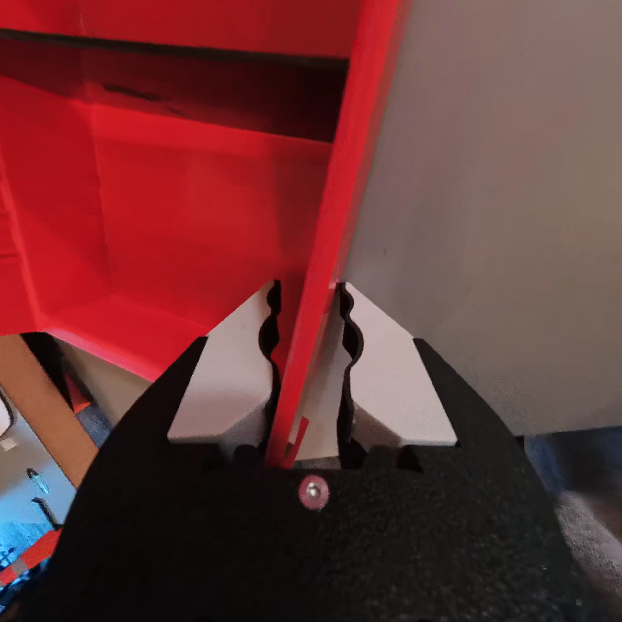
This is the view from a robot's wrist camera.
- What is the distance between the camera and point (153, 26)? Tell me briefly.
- Point (153, 26) sits about 14.2 centimetres away.
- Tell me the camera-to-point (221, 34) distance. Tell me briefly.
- 13.2 centimetres.
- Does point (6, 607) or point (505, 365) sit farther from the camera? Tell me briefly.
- That would be point (6, 607).
